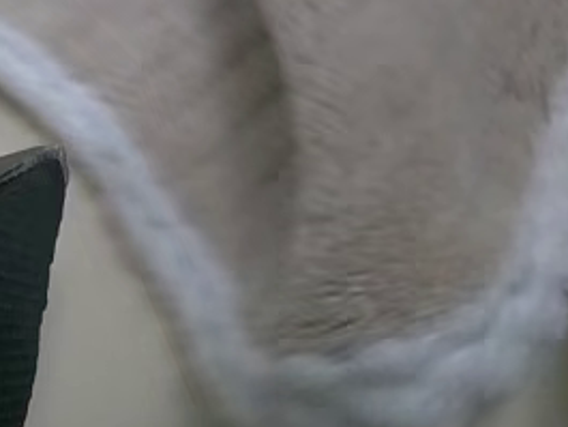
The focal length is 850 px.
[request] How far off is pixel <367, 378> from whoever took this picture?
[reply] approximately 0.099 metres
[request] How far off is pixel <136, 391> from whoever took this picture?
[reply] approximately 0.109 metres
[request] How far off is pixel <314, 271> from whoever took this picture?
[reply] approximately 0.104 metres
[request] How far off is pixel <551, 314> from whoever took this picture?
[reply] approximately 0.099 metres
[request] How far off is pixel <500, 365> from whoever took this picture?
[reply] approximately 0.097 metres
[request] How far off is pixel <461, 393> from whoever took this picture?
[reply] approximately 0.096 metres
